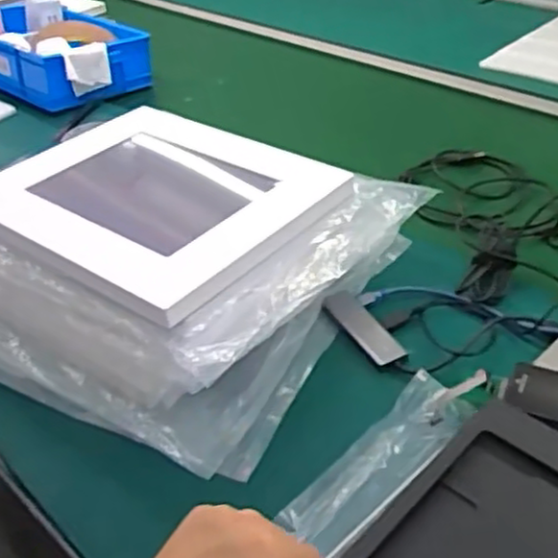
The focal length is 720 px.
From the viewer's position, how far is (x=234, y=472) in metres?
0.552

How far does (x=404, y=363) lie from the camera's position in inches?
24.23

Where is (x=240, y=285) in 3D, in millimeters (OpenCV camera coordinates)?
(-31, 5, 594)

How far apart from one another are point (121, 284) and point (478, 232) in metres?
0.397

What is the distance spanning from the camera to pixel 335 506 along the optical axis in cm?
51.4

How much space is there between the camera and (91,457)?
1.979 ft

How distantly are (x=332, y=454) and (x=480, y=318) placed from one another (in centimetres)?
20.8

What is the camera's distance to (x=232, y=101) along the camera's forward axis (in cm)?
125.8

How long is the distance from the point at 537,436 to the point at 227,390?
0.248 metres

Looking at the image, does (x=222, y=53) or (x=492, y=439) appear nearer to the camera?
(x=492, y=439)

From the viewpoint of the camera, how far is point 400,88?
1148 mm

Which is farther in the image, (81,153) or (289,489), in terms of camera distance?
(81,153)

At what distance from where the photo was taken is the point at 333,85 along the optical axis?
1198mm

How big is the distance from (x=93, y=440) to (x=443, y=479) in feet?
0.946

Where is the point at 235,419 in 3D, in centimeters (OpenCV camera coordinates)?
(-3.4, 11.1, 58.4)

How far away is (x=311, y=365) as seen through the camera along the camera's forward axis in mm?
628

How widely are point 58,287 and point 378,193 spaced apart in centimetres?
31.7

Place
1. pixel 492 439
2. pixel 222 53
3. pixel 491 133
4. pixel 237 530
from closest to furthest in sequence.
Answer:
pixel 237 530, pixel 492 439, pixel 491 133, pixel 222 53

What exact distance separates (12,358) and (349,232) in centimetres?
32.5

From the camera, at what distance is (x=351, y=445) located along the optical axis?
55.6 centimetres

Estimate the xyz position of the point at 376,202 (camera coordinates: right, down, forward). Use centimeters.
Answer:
(9.7, -7.6, 70.9)

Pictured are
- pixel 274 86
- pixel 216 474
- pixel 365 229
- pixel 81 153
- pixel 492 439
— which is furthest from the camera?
pixel 274 86
